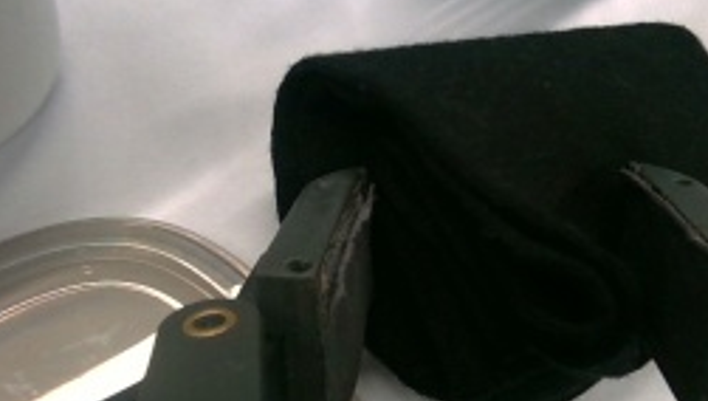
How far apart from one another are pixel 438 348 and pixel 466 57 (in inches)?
1.84

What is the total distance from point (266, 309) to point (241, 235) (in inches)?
2.19

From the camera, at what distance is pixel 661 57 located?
0.115m

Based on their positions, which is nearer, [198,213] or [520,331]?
[520,331]

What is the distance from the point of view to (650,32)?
0.119 meters

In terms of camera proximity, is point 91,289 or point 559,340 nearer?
point 559,340

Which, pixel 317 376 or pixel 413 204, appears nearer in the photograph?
pixel 317 376

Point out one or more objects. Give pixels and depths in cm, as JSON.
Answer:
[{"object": "sock", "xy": [511, 125], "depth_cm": 9.4}]

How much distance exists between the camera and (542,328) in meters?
0.087

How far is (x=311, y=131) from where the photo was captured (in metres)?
0.099

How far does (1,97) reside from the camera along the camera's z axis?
11.3 centimetres

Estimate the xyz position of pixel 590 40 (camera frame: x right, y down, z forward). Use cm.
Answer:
(4.5, -3.0, 11.0)

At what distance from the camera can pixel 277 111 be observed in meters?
0.101

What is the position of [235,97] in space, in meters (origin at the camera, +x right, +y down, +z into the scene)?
(-0.025, -0.023, 0.137)

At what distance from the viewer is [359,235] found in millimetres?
87

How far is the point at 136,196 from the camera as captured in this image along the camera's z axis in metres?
0.125

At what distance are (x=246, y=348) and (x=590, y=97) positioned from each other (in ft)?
0.229

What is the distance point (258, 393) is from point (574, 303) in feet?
0.164
